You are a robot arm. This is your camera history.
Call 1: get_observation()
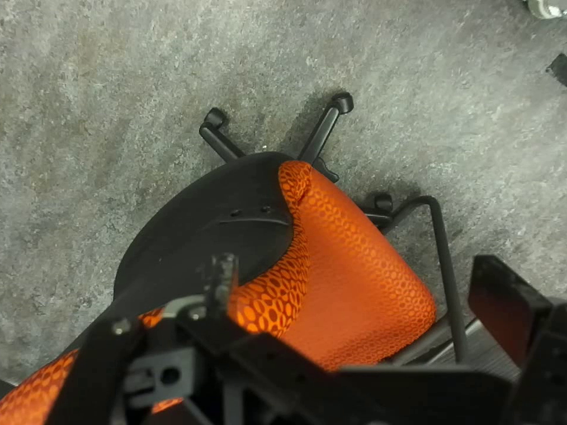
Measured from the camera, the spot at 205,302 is 12.3 centimeters away.
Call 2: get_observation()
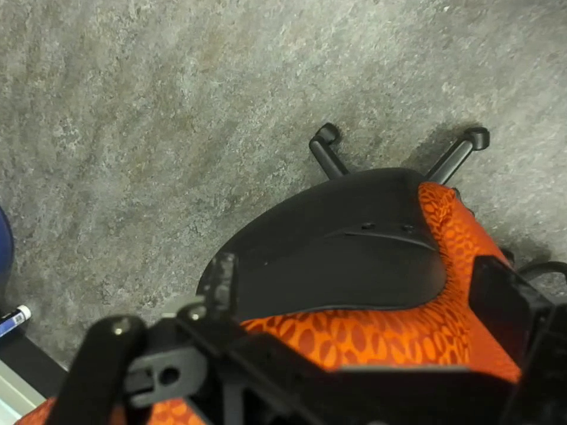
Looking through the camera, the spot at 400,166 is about 105.9 centimeters away.
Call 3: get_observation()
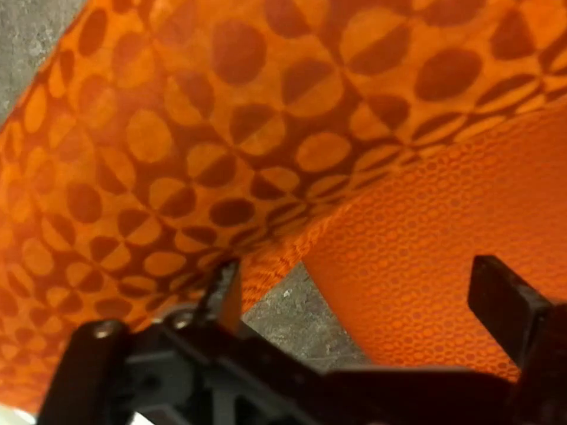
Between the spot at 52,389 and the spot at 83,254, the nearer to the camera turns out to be the spot at 52,389.
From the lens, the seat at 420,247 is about 58.9 centimeters away.
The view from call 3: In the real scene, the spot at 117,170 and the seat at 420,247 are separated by 52.6 centimeters, point to point.
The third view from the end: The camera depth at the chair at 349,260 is 80.0 centimeters.
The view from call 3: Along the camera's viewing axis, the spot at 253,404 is 9.7 centimeters out.
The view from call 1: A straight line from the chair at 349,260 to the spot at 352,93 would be 49.3 centimeters long.
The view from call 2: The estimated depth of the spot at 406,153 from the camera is 104.6 centimeters.
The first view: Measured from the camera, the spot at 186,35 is 107.3 centimeters away.
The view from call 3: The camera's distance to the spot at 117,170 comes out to 11.9 centimeters.
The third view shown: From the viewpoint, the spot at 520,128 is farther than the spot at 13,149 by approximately 37.5 centimeters.
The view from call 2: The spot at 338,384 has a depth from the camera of 8.1 centimeters.
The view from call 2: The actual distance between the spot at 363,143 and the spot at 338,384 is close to 102.4 centimeters.
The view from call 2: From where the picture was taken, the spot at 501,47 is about 91.9 centimeters away.
